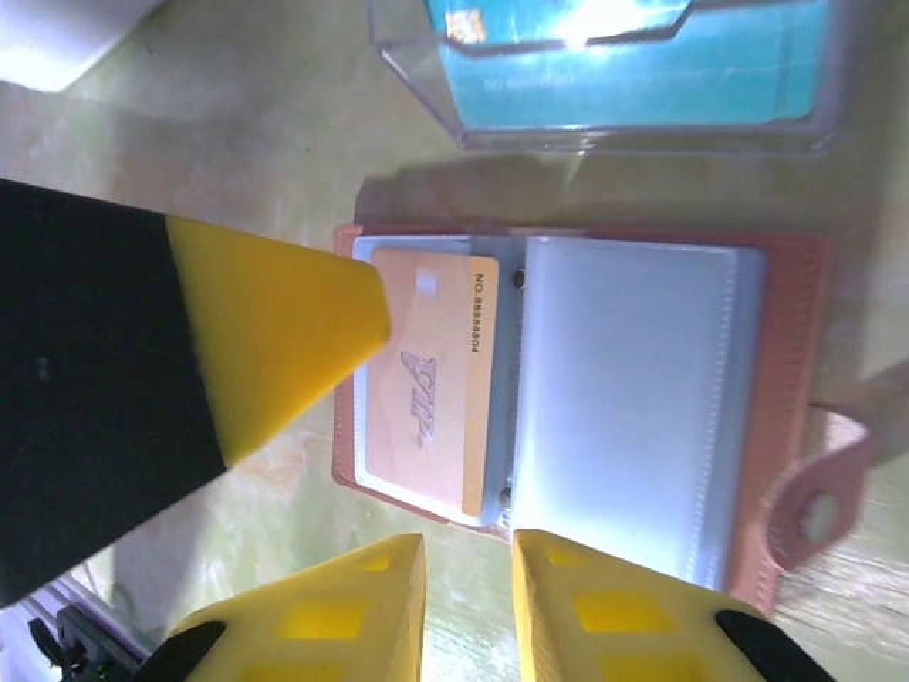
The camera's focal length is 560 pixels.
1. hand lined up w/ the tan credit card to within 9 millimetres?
No.
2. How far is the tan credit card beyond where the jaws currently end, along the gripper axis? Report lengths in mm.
About 95 millimetres.
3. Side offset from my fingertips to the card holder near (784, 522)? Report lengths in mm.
Right 59 millimetres.
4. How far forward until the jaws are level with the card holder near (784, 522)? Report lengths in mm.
About 9 millimetres.
